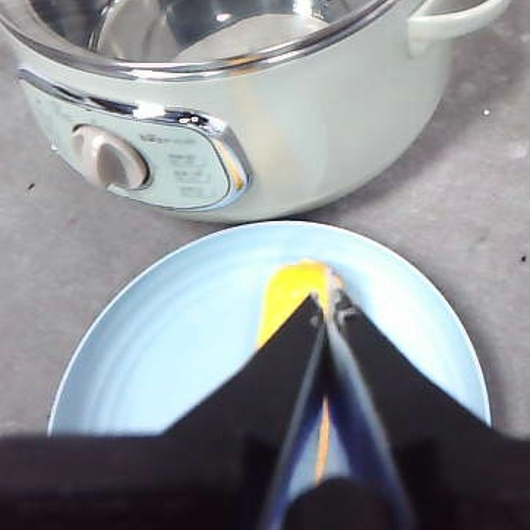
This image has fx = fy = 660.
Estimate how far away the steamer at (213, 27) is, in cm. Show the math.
True size: about 21.8 cm
Opposite edges: (2, 27), (482, 27)
Size in the image = 482 - 2 = 480 px
Distance = focal length * true size / size in the image = 660 * 21.8 / 480 = 30.0 cm
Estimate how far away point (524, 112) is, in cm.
40.9
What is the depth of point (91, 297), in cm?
36.6
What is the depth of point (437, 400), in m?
0.089
